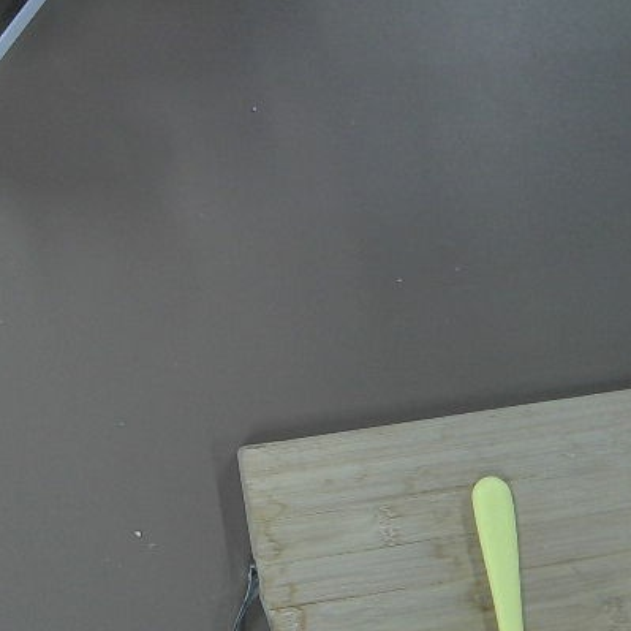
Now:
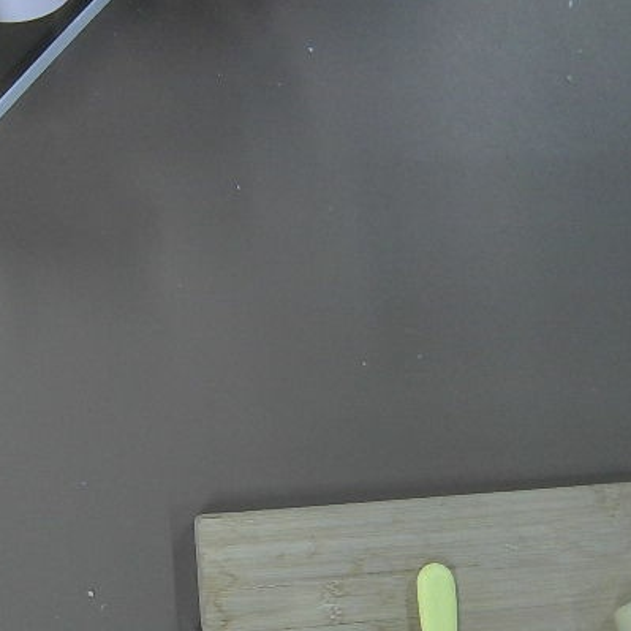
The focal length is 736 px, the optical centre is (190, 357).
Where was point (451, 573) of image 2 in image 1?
[507, 485]
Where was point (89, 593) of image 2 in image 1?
[136, 534]
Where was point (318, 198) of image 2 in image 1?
[339, 113]
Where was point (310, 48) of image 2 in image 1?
out of view
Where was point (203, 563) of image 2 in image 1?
[250, 494]
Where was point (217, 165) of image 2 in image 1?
[230, 87]
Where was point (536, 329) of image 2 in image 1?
[577, 231]
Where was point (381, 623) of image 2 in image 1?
[439, 542]
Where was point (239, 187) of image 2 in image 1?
[255, 108]
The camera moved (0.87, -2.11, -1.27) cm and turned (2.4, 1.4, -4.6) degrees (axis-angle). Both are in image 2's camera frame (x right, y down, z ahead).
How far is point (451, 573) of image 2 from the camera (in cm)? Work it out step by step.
Same point in image 1: (507, 485)
Lens distortion: small
Without the rotation = (507, 485) rotated by (-2.4, -1.4, 4.6) degrees = (476, 540)
Disparity in y = 540 - 573 = -33 px
Pixels from centre = 540 - 357 = 183 px
Depth = (focal length * move down - pixels from centre * move ahead) / disparity = (736 * (-2.11) - 183 * (-1.27)) / (-33) = (-1552.96 - (-232.41)) / (-33) = -1320.55 / (-33) = 40.0 cm
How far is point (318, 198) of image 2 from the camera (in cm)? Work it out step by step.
Same point in image 1: (339, 113)
Lens distortion: small
Without the rotation = (339, 113) rotated by (-2.4, -1.4, 4.6) degrees = (336, 160)
Disparity in y = 160 - 198 = -38 px
Pixels from centre = 160 - 357 = -197 px
Depth = (focal length * move down - pixels from centre * move ahead) / disparity = (736 * (-2.11) - (-197) * (-1.27)) / (-38) = (-1552.96 - 250.19) / (-38) = -1803.15 / (-38) = 47.5 cm
